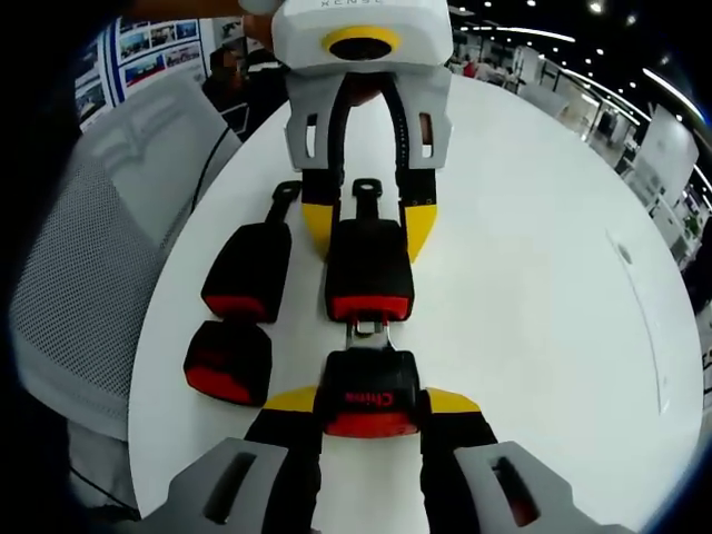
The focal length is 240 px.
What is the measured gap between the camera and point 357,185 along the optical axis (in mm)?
226

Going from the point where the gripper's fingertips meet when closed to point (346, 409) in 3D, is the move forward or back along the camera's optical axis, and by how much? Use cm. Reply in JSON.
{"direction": "back", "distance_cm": 2.8}

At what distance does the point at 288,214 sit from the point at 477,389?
214mm

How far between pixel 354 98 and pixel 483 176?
0.692ft

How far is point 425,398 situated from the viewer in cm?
9.6

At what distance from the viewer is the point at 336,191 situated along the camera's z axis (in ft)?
0.46

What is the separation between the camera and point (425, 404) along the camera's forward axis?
0.09m

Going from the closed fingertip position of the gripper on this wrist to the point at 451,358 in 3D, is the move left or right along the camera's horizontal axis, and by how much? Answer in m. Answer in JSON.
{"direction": "right", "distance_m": 0.053}

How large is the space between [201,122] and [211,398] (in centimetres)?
36.7

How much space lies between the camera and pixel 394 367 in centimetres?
11.2

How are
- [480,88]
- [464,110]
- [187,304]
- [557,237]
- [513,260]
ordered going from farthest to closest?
[480,88] > [464,110] > [557,237] > [513,260] > [187,304]

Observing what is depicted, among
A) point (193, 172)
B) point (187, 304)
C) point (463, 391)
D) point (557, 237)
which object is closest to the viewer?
point (463, 391)

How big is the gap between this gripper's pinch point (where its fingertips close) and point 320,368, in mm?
33

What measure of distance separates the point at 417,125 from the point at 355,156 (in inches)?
7.06

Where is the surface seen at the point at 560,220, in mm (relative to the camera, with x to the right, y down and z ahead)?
(258, -72, 224)

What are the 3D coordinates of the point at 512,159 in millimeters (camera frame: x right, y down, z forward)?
(251, -195, 305)

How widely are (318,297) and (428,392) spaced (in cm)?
9.9

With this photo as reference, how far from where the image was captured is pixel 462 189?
9.44 inches

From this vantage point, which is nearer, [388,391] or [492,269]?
[388,391]

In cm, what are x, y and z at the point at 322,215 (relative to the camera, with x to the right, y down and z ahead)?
(-2.6, -3.9, 14.7)

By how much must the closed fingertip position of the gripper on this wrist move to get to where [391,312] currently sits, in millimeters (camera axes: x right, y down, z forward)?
(13, -40, 14)

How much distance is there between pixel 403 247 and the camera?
6.04 inches

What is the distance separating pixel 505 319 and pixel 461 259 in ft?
0.20

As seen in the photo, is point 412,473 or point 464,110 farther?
point 464,110

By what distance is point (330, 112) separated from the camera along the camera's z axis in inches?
4.36

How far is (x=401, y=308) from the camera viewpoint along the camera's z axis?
0.14 meters

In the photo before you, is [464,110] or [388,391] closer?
[388,391]
